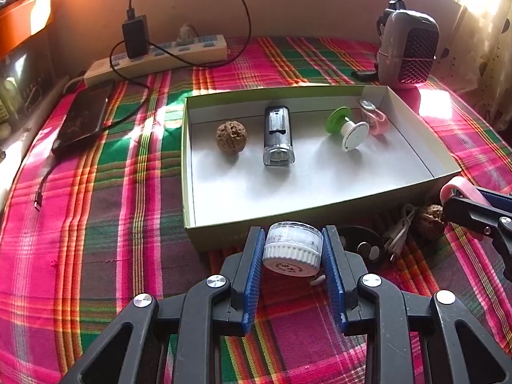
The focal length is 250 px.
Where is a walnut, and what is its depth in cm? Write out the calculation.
Position in the image: (232, 136)
Edges: (216, 139), (247, 134)
Size in pixels = √((247 - 216)² + (139 - 134)²) = 31 px
Physical size ≈ 2.8 cm
Distance from the camera = focal length · physical size / size in pixels = 250 · 2.8 / 31 = 22.6 cm
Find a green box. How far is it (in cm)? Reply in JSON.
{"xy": [227, 237], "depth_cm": 15.0}
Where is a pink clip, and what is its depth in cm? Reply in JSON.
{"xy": [376, 116], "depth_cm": 27.0}
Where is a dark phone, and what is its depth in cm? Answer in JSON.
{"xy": [85, 114], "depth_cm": 23.1}
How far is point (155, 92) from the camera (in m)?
0.292
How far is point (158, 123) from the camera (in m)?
0.246
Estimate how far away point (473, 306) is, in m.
0.142
